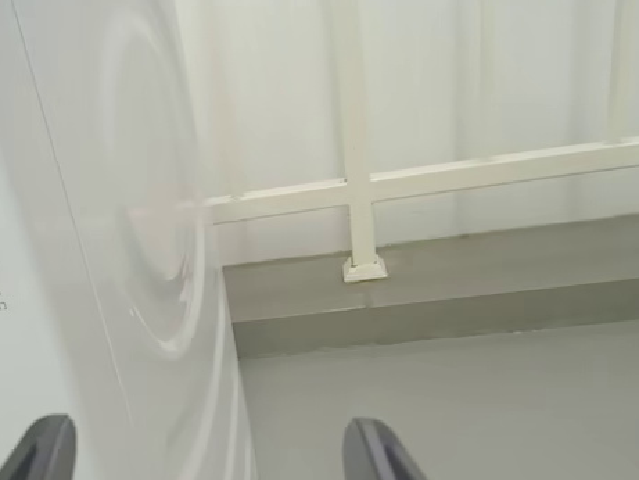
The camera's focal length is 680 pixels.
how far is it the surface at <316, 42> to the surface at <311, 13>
Approximately 4 cm

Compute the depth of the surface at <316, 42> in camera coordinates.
Approximately 121 cm

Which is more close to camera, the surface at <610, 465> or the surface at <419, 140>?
The surface at <610, 465>

